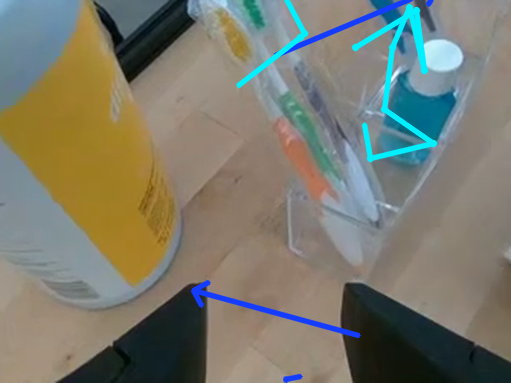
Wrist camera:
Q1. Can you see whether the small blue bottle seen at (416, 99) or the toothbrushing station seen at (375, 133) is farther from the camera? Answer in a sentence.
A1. In this photo, of the small blue bottle seen at (416, 99) and the toothbrushing station seen at (375, 133), the more distant one is the toothbrushing station.

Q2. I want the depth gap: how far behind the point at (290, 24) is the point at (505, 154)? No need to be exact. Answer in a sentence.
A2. The additional distance from the camera to the point at (505, 154), beyond the point at (290, 24), is 11 centimetres.

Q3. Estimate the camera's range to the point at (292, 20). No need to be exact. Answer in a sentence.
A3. Judging by eye, the point at (292, 20) is 24 centimetres from the camera.

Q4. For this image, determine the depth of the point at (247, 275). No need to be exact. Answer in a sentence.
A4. In this image, the depth of the point at (247, 275) is roughly 31 centimetres.

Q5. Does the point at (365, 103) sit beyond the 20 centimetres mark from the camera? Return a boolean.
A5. true

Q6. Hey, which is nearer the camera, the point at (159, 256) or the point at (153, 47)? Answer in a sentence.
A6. Of the point at (159, 256) and the point at (153, 47), the camera is closer to the point at (159, 256).

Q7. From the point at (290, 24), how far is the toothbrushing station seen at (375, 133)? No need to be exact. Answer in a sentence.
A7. The segment joining the point at (290, 24) and the toothbrushing station seen at (375, 133) has a length of 15 centimetres.

